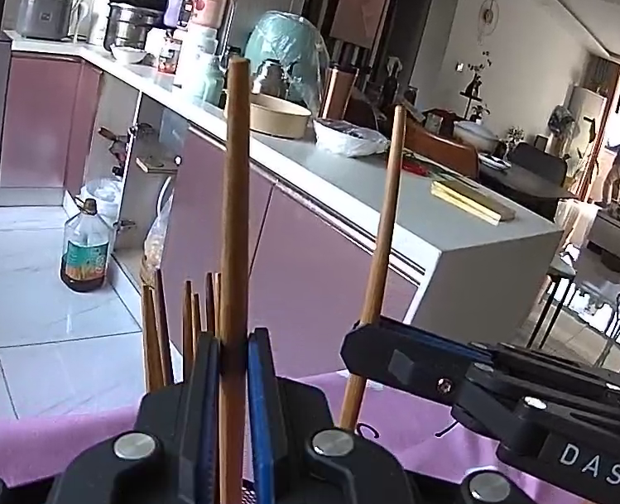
Question: distance camera pixel column 139, row 133
Answer: 1.59 m.

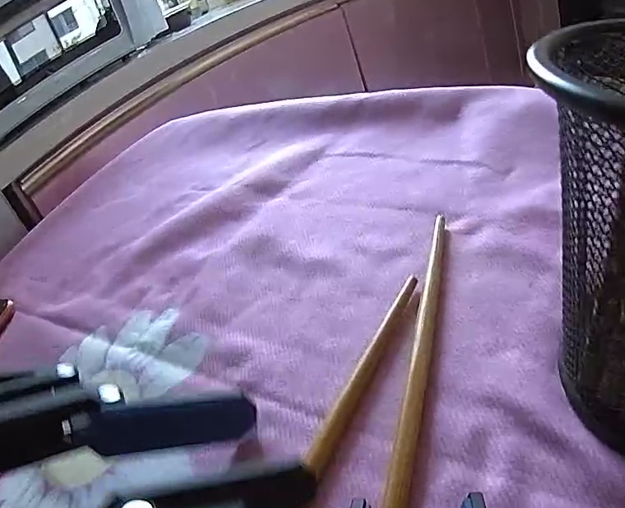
Question: distance camera pixel column 39, row 382
Answer: 0.15 m.

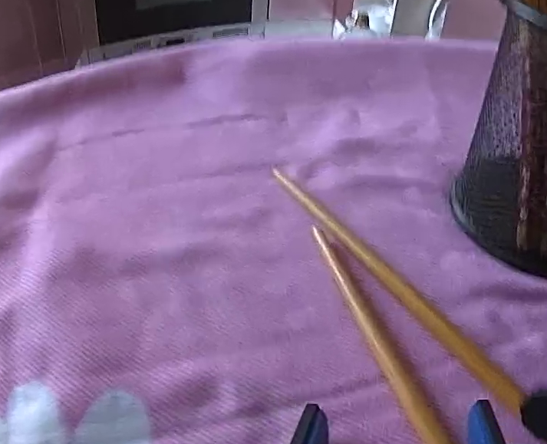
Question: distance camera pixel column 420, row 221
Answer: 0.18 m.

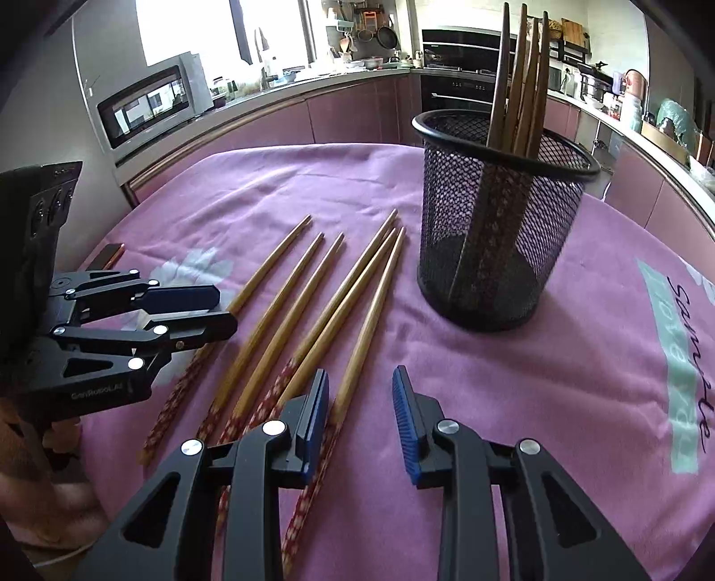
Question: distance camera pixel column 392, row 78
Answer: 1.30 m.

